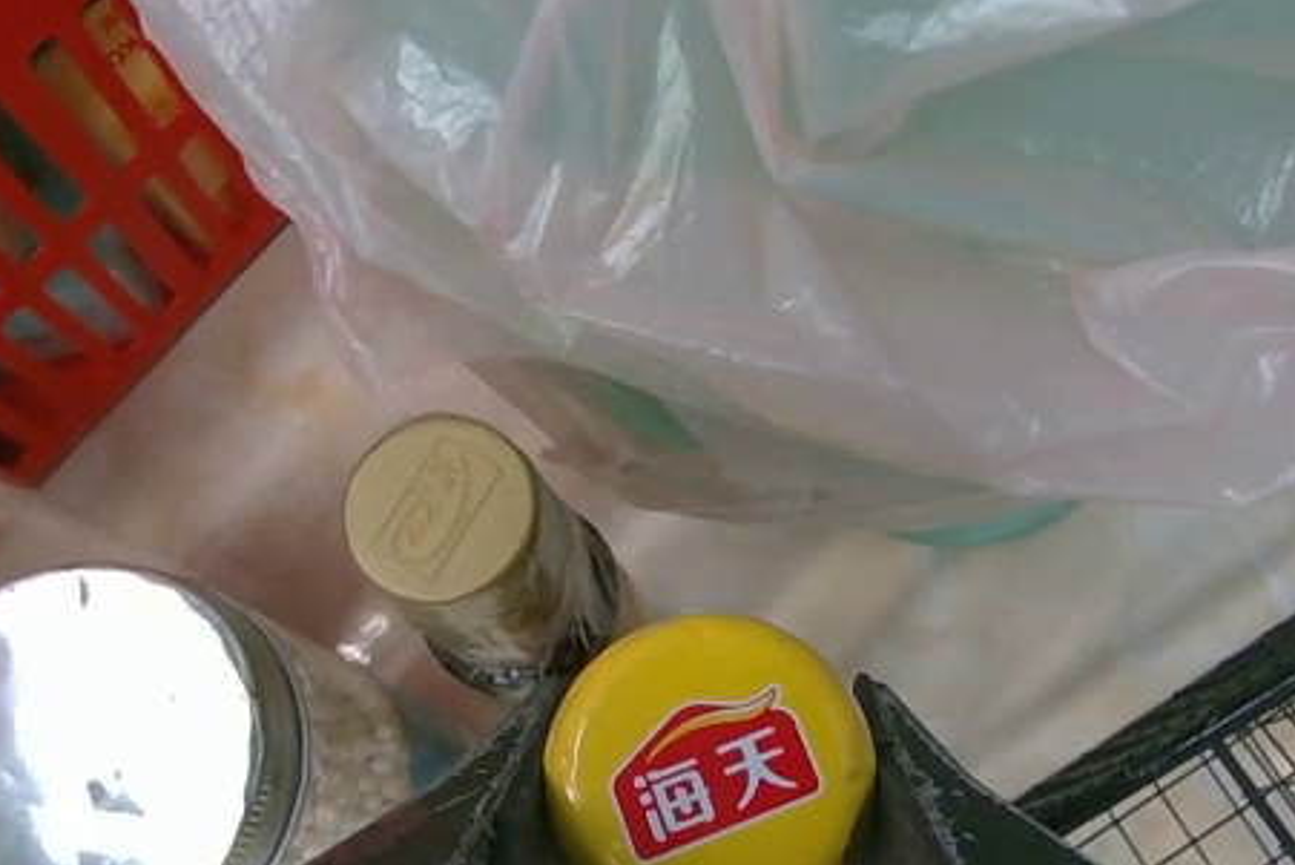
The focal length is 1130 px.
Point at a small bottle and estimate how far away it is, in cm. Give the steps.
Location: (515, 590)
Opposite edges: (408, 617), (552, 492)
Apparent size = sqrt((552 - 408)^2 + (617 - 492)^2) = 191 px
Physical size: about 2.7 cm
Depth = focal length * physical size / apparent size = 1130 * 2.7 / 191 = 16.0 cm
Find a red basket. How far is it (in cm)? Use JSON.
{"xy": [38, 202], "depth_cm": 25.7}
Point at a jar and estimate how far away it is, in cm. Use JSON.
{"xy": [107, 748], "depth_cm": 15.2}
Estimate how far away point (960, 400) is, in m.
0.093
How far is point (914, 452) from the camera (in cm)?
9.5
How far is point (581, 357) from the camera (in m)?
0.110
